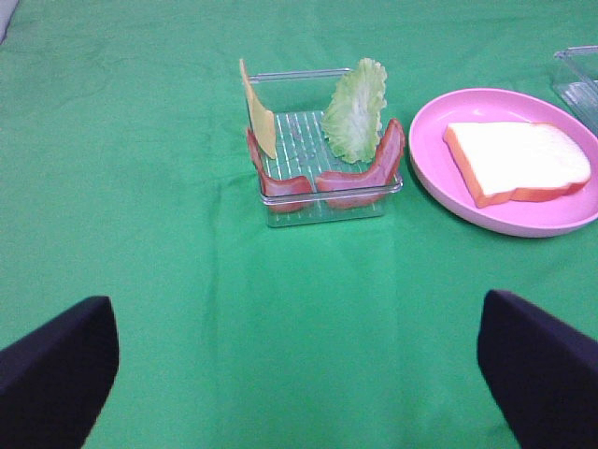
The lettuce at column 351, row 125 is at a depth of 497 millimetres.
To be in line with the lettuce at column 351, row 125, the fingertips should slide 64 millimetres right.
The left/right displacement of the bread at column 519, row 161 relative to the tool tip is 237 millimetres right.
